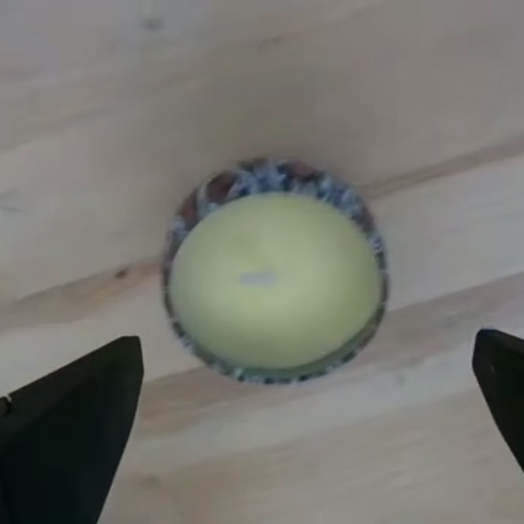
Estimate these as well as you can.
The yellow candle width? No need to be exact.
About 2 inches across.
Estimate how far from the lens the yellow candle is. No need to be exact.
5 inches from the camera.
